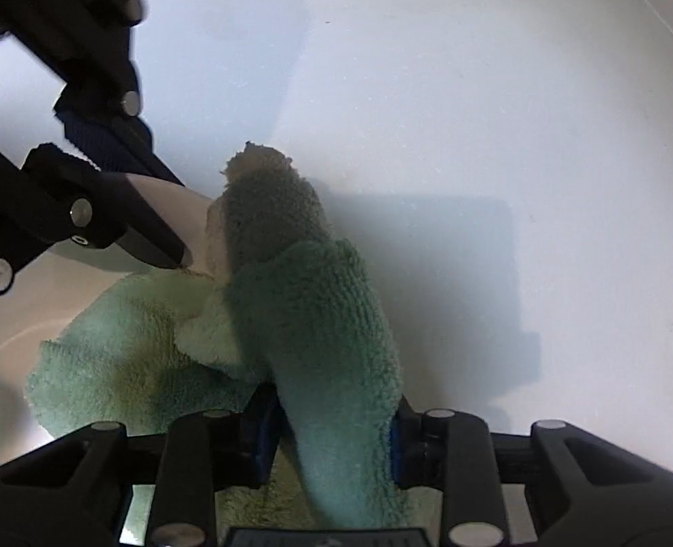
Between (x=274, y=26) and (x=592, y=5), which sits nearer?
(x=274, y=26)

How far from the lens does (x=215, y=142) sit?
0.848ft

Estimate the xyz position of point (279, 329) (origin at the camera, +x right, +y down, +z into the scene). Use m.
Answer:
(-0.013, 0.013, 0.118)

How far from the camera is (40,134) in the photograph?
0.25m

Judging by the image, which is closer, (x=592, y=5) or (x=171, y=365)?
(x=171, y=365)

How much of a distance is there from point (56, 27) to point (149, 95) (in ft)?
0.52

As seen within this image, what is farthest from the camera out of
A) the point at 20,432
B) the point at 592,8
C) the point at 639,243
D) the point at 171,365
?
the point at 592,8

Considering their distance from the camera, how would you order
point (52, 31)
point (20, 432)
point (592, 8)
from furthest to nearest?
point (592, 8) > point (20, 432) > point (52, 31)

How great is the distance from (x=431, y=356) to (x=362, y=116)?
13.4cm

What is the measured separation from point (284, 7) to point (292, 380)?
10.25 inches

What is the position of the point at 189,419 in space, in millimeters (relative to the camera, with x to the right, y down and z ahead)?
(-28, 28, 92)

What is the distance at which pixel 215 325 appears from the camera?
0.13 m

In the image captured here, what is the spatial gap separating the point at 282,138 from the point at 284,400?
181mm

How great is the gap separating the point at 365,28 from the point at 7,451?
0.31m

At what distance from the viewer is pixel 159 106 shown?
0.856ft

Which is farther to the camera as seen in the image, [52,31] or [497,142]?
[497,142]

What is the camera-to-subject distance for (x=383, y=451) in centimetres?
10.5

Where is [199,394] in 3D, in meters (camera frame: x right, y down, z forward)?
(-0.040, 0.035, 0.141)

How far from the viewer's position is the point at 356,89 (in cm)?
27.7

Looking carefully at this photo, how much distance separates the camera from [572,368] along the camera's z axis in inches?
9.77

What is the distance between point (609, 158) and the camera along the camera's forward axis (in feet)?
0.94

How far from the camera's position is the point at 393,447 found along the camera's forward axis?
103mm

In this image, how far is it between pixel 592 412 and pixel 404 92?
20.8 centimetres
